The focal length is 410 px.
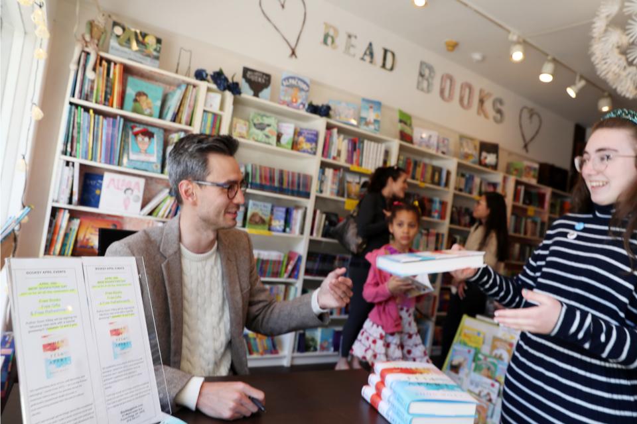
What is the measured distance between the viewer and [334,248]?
4.41 m

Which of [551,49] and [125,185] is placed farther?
[551,49]

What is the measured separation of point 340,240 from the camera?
3.74 metres

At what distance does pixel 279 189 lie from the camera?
3.76 metres

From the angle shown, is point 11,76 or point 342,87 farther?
point 342,87

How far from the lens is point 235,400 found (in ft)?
3.06

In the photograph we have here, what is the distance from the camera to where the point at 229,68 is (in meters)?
3.70

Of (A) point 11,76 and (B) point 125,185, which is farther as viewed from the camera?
(B) point 125,185

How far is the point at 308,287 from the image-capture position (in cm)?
431

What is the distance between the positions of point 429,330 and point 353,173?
2.05 m

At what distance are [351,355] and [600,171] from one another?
2360 mm

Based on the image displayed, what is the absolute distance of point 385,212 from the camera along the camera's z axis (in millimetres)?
3461

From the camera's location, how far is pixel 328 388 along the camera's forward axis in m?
1.17

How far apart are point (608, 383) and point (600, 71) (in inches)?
101

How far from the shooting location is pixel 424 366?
1196 millimetres

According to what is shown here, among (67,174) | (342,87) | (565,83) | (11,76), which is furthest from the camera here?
(565,83)

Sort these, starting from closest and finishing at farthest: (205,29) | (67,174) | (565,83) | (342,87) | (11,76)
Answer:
(11,76)
(67,174)
(205,29)
(342,87)
(565,83)

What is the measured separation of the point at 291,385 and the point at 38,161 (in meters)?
2.81

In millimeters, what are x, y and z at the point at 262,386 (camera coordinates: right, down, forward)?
(-154, 479, 1121)

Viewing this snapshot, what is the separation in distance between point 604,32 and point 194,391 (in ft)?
11.3

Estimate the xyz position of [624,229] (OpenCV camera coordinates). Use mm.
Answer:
(940, 54, 1260)

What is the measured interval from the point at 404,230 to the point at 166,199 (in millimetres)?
1830

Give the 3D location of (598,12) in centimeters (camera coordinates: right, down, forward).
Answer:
(179, -128, 262)
